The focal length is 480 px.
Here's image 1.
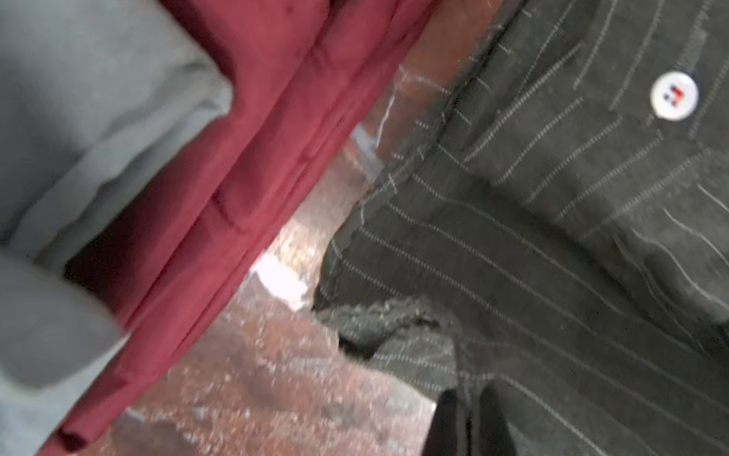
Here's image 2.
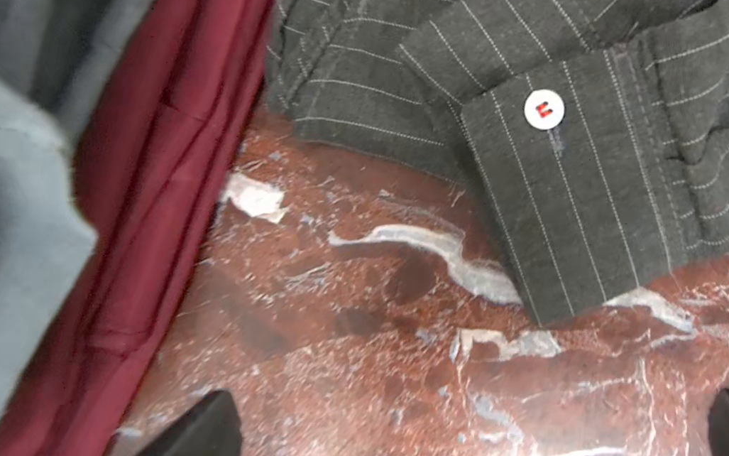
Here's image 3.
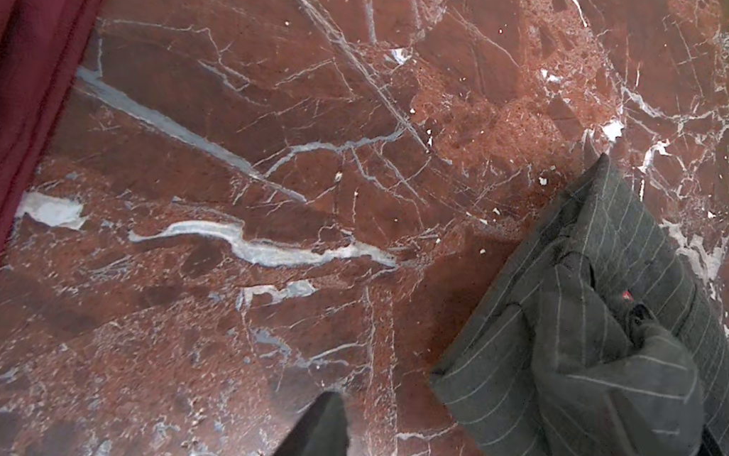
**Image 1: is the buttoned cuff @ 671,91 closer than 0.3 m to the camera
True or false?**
true

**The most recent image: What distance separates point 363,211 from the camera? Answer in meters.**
about 0.277 m

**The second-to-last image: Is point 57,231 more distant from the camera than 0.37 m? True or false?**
false

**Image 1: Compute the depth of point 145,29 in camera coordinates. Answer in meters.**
about 0.123 m

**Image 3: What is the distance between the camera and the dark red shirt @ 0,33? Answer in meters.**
about 0.216 m

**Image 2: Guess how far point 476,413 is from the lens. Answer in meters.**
about 0.164 m

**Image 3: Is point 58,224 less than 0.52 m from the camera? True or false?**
true

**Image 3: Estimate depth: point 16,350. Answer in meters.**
about 0.241 m

